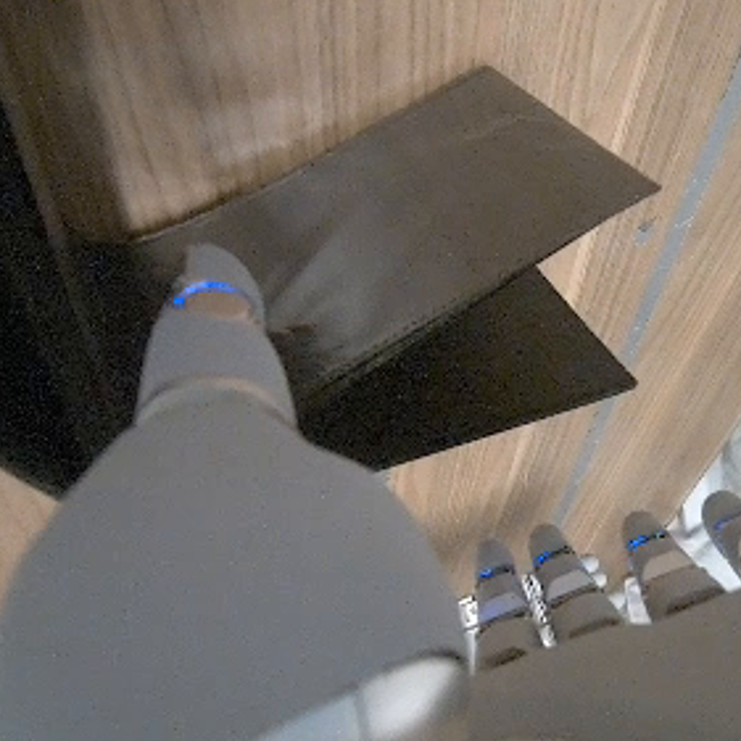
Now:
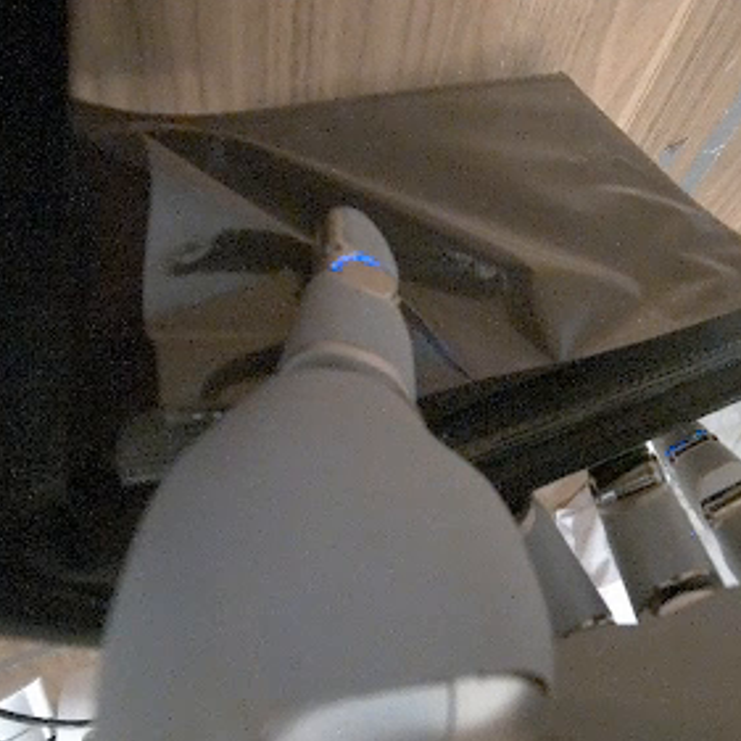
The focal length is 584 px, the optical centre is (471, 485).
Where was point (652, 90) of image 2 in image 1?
hidden
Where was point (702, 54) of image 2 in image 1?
[650, 151]
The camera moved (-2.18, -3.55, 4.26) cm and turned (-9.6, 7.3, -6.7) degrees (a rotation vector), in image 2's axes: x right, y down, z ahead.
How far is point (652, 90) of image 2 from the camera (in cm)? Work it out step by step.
Same point in image 1: hidden, so can't triangulate
Estimated depth ≈ 26.8 cm
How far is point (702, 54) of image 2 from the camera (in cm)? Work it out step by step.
Same point in image 1: (650, 151)
Lens distortion: small, but non-square pixels can throw off triangulation
Estimated depth ≈ 26.2 cm
